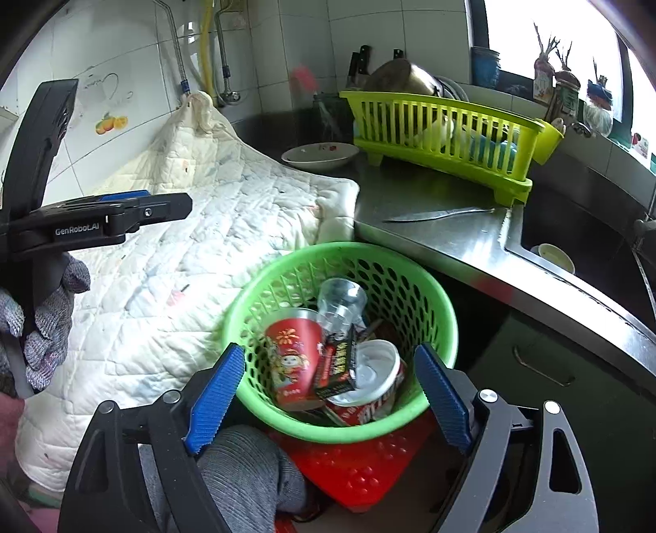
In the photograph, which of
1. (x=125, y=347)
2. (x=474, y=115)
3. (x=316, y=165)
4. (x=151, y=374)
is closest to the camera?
(x=125, y=347)

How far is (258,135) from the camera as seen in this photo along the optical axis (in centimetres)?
76.2

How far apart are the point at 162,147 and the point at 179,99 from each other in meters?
0.186

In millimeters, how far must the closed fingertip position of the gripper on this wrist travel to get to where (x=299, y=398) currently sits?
160

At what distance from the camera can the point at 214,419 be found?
72 mm

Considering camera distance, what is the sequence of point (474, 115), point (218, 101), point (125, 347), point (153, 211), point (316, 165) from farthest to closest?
point (218, 101), point (316, 165), point (474, 115), point (125, 347), point (153, 211)

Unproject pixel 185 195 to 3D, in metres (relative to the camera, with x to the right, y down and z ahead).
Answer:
(-0.098, -0.057, 0.147)

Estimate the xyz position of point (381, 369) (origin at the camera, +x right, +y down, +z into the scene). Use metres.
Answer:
(0.060, 0.101, 0.265)

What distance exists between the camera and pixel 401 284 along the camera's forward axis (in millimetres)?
347

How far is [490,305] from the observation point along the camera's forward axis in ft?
0.952

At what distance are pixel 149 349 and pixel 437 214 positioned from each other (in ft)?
1.452

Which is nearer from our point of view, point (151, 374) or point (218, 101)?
point (151, 374)

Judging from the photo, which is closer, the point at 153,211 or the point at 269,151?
the point at 153,211

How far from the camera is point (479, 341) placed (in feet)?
1.079

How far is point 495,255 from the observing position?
28.4cm

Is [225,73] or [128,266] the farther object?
[225,73]

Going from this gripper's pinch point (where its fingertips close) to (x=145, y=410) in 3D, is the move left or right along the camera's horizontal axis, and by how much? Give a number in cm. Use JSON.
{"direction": "left", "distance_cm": 6.4}

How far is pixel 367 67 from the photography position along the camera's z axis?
60.7 cm

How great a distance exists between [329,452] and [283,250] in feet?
1.148

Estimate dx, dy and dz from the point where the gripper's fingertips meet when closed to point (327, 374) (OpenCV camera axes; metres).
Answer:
(-0.001, 0.065, 0.126)

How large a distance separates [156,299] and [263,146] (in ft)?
2.312

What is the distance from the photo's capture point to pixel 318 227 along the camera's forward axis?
0.381m

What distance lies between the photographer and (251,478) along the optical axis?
9.12 inches

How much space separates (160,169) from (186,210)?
51.8cm

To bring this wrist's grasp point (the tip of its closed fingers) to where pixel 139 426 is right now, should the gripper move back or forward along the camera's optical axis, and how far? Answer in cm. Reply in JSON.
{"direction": "back", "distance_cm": 7.6}

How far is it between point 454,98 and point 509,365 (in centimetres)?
56.3

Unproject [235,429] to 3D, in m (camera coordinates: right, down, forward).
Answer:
(-0.130, 0.213, 0.295)
